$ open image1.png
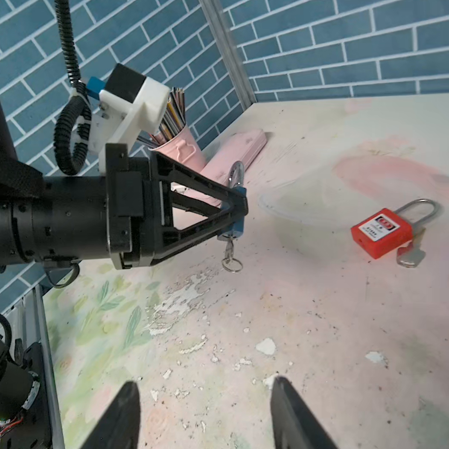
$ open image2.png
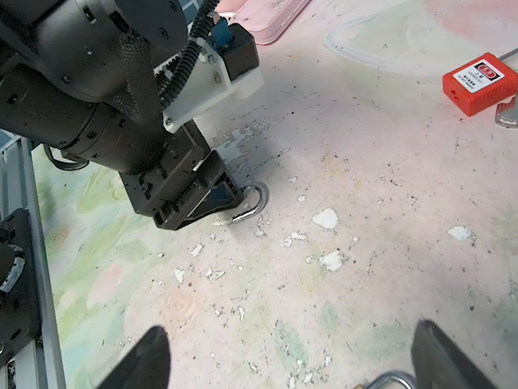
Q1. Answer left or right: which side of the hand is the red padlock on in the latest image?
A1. Right.

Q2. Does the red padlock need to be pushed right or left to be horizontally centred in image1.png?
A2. Left.

